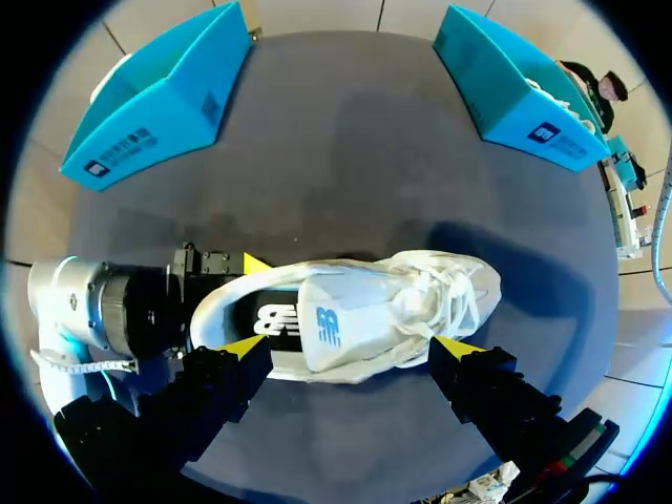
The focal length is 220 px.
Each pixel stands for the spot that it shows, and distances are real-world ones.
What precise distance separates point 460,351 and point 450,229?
7.89 inches

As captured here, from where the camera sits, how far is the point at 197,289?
0.17 metres

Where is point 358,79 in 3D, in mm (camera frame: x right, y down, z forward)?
(13, -288, 270)

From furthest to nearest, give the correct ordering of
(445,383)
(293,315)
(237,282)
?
(293,315) > (237,282) > (445,383)

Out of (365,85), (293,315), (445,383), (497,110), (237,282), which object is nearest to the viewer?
(445,383)

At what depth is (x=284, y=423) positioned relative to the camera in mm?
213

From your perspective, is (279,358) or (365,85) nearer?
(279,358)

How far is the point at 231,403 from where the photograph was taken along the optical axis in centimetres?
6.1

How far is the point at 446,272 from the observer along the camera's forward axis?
0.16m

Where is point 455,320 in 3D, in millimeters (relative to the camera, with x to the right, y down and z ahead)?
(83, 49, 156)

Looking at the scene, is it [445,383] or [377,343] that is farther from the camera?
[377,343]

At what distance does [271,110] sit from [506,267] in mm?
403

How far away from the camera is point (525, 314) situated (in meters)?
0.25

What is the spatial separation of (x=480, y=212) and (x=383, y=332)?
0.22m

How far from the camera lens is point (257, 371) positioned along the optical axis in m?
0.09

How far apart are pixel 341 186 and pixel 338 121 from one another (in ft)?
0.34

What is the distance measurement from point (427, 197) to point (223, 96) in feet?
1.12

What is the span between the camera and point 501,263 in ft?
0.83

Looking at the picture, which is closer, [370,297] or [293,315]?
[370,297]

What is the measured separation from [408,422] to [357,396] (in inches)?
3.39

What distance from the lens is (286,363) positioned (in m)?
0.16

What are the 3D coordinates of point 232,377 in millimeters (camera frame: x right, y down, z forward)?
(-45, 45, 67)

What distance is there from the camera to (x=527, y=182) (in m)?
0.28
